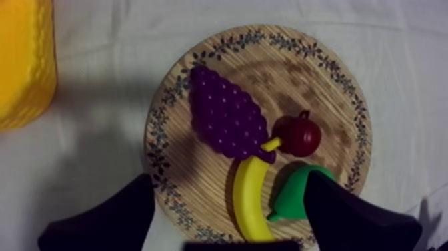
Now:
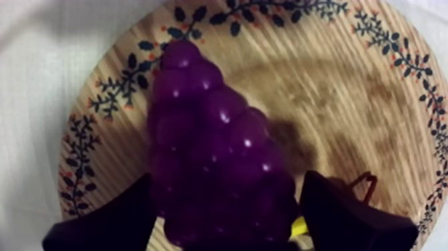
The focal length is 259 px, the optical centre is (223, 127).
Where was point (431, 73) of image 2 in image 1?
[321, 51]
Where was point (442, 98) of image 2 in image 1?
[334, 61]
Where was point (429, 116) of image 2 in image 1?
[329, 73]
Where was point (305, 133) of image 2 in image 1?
[262, 96]
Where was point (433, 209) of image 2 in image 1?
[363, 126]
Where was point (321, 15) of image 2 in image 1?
[253, 42]
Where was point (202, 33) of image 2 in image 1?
[206, 62]
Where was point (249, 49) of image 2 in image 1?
[227, 64]
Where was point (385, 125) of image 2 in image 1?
[303, 84]
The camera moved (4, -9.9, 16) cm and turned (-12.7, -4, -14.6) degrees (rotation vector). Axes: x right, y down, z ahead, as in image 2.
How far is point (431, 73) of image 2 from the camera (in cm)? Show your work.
Match in image 1: (321, 51)
Lens distortion: too large to triangulate
Depth by eye: about 14.3 cm
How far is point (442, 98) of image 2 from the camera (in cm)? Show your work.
Match in image 1: (334, 61)
Lens distortion: too large to triangulate
Depth by eye: about 14.9 cm
